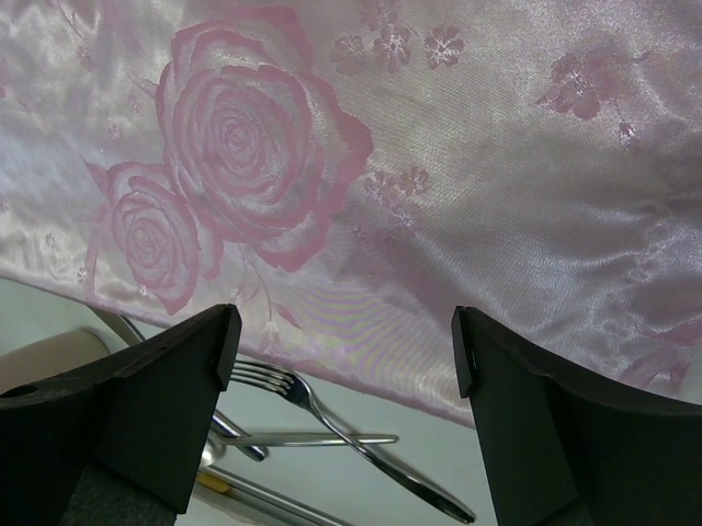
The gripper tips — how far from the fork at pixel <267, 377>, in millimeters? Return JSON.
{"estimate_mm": 179}
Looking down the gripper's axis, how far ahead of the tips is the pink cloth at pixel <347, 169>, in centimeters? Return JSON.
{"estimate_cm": 9.1}
